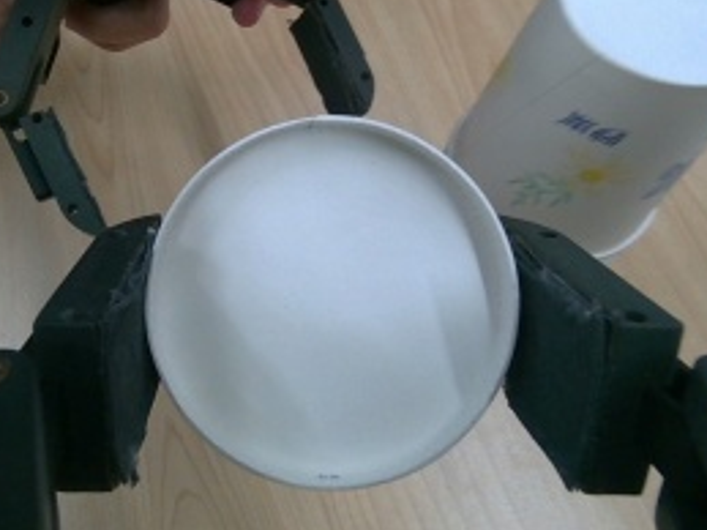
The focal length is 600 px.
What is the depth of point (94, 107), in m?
0.355
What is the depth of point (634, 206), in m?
0.172
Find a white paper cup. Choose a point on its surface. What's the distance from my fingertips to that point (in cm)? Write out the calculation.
Where the fingertips would meet: pixel (318, 258), depth ≈ 11.2 cm
White paper cup: pixel (661, 28), depth ≈ 14.0 cm
Forward = object depth - fingertip depth = 14.0 - 11.2 = 2.8 cm
Right of the fingertips ≈ 8.4 cm
Down from the fingertips ≈ -5.3 cm
Total distance = √(forward² + right² + down²) = √(2.8² + 8.4² + (-5.3)²) = 10.3 cm
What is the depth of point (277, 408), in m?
0.085
